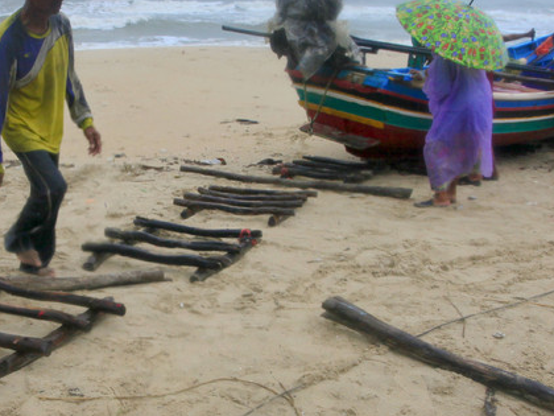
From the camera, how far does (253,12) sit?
3533cm

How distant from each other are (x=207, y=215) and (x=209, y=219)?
103mm

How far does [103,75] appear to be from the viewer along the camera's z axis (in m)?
13.7

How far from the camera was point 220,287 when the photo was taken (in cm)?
433

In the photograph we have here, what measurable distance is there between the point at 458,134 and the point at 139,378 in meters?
4.03

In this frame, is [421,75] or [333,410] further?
[421,75]

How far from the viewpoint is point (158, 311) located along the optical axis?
13.0 ft

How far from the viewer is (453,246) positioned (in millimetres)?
5417

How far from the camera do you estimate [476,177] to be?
24.6 ft

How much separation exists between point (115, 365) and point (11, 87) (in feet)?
5.78

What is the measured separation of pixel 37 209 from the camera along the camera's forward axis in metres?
4.11

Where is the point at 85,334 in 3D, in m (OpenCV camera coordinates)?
(-1.04, 0.68, 3.59)

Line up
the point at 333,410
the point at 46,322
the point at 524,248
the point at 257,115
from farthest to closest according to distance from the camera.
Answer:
the point at 257,115
the point at 524,248
the point at 46,322
the point at 333,410

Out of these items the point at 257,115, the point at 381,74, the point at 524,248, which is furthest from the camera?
the point at 257,115

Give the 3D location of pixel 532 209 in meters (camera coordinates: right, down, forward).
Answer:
(2.31, 0.04, 6.69)

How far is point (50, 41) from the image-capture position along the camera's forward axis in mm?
3936

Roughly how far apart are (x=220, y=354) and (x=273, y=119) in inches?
292

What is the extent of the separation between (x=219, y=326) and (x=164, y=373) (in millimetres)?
572

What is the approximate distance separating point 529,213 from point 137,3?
102 feet

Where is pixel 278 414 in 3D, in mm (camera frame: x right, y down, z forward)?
(6, 917, 3007)

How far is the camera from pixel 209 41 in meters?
23.2

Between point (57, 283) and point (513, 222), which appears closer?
point (57, 283)

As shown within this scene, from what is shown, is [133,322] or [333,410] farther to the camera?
[133,322]
